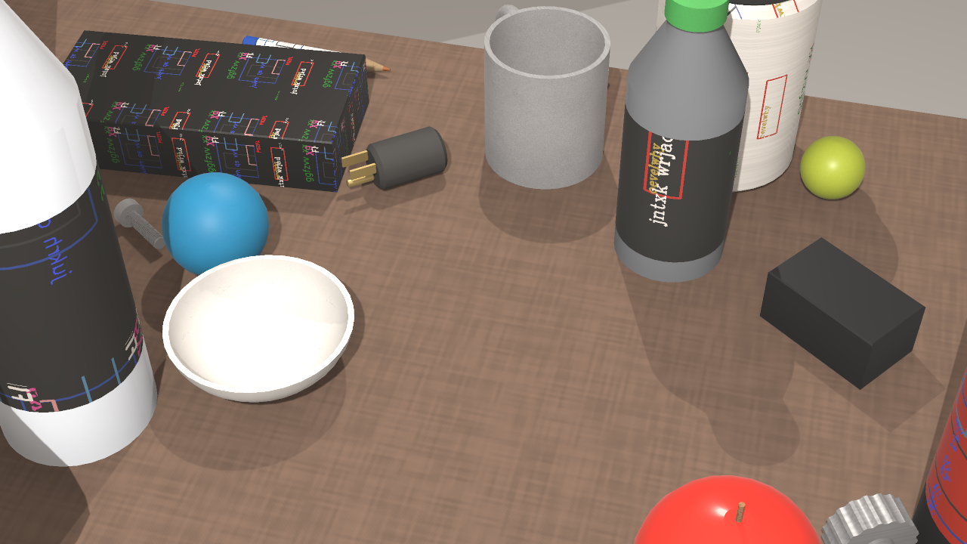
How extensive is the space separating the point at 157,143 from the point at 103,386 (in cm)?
20.5

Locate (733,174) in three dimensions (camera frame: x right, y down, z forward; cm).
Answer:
(12.9, -5.1, 71.0)

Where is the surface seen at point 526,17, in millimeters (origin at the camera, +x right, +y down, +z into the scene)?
(25, -148, 793)

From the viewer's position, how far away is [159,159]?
0.799m

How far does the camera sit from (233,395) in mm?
653

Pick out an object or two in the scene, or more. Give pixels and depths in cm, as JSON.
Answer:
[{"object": "bolt", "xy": [136, 220], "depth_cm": 76.4}, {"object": "box", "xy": [220, 108], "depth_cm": 79.4}]

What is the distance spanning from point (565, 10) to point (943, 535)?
14.50 inches

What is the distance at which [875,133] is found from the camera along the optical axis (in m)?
0.833

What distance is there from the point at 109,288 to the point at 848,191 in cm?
41.0

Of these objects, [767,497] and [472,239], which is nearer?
[767,497]

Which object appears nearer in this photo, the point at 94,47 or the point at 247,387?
the point at 247,387

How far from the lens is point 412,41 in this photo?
2.973 ft

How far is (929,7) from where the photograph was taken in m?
2.134

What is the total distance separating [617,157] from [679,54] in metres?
0.167

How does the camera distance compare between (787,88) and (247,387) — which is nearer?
(247,387)

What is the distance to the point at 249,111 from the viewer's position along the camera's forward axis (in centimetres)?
79.1

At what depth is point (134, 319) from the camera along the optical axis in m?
0.641

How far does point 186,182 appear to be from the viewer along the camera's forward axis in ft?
2.369
